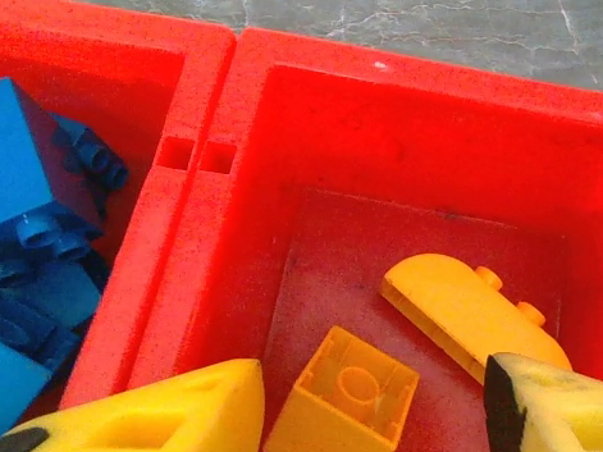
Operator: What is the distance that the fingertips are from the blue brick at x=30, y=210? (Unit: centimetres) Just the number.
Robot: 9.0
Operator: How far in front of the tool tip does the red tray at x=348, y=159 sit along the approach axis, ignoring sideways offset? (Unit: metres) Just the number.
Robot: 0.074
